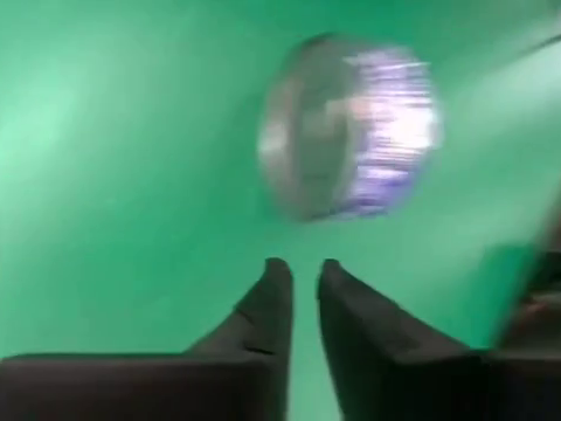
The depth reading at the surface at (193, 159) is 20 cm.
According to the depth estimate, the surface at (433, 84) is 28 cm from the camera.
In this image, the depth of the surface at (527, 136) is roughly 32 cm.
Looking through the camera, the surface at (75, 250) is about 17 cm away.
